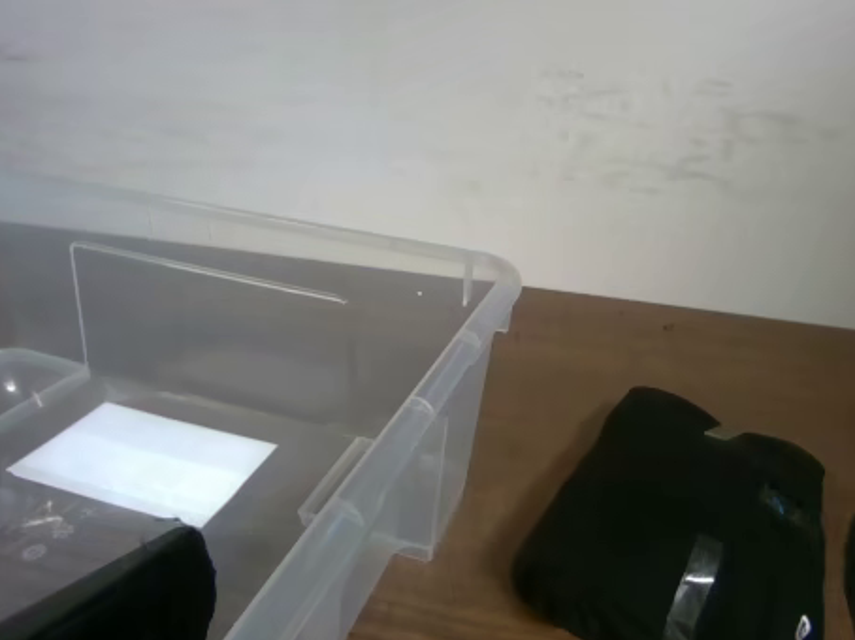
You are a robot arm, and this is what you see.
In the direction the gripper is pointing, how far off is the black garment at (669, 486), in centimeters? roughly 17.4 cm
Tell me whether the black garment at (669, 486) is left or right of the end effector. right
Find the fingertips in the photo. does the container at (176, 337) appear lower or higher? higher
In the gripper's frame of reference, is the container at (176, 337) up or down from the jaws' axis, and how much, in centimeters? 9.8 cm down
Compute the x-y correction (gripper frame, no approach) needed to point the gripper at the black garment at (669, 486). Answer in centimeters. 8.1 cm to the right, then 12.2 cm down
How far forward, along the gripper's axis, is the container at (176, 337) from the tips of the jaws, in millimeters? roughly 295 mm
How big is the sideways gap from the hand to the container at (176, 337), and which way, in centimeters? 22.0 cm to the left
